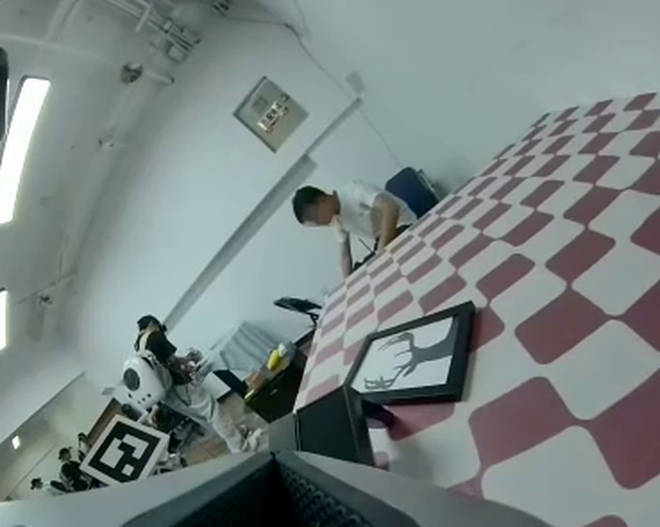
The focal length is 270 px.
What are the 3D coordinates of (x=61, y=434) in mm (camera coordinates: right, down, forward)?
(-4528, 2762, 2573)

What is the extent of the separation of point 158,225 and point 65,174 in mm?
1191

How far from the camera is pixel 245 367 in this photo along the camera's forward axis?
2.38 metres

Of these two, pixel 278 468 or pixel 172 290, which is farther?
pixel 172 290

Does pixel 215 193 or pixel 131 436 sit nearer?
pixel 131 436

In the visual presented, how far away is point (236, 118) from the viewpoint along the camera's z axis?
2.35 metres

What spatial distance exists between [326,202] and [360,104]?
4.021 ft

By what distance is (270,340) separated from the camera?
3.03m

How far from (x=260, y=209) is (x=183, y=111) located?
1266 millimetres

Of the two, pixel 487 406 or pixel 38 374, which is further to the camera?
pixel 38 374

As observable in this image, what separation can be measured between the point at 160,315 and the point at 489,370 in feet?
12.15

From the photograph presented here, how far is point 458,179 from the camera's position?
6.630 feet

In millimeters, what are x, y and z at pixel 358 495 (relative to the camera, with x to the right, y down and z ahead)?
(12, 71, 65)

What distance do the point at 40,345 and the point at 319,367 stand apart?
17.697ft

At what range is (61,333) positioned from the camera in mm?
3295

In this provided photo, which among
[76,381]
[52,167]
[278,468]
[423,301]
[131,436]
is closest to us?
[278,468]

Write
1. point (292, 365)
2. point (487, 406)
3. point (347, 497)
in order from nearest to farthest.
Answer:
point (347, 497)
point (487, 406)
point (292, 365)

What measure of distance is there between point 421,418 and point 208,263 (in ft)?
9.57

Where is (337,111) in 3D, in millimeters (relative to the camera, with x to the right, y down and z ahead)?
(93, -1310, 2281)

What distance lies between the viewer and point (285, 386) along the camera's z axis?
1.52 m

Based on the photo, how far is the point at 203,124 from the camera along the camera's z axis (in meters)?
2.37

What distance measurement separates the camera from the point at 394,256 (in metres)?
0.79

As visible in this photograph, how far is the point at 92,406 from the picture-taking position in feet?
10.92
